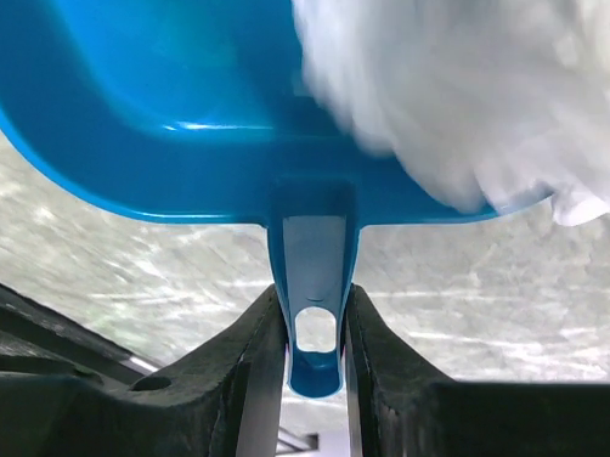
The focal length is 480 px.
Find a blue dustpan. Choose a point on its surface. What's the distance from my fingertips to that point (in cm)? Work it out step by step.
Where the fingertips would meet: at (315, 296), depth: about 14.9 cm
Blue dustpan: at (135, 68), depth: about 10.5 cm
Forward = object depth - fingertip depth = 10.5 - 14.9 = -4.4 cm
Right of the fingertips: about -3.8 cm
Down from the fingertips: about -5.6 cm
Straight-line distance = sqrt(forward^2 + right^2 + down^2) = sqrt((-4.4)^2 + (-3.8)^2 + (-5.6)^2) = 8.1 cm
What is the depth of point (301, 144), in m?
0.117
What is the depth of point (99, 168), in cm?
10.2
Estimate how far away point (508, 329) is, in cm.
24.7
